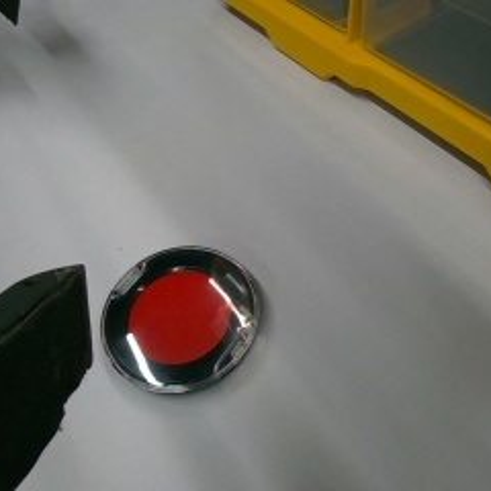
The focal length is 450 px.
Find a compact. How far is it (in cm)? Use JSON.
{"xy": [181, 305], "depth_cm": 17.5}
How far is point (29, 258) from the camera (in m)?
0.204
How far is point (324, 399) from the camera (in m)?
0.155
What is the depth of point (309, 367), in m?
0.163
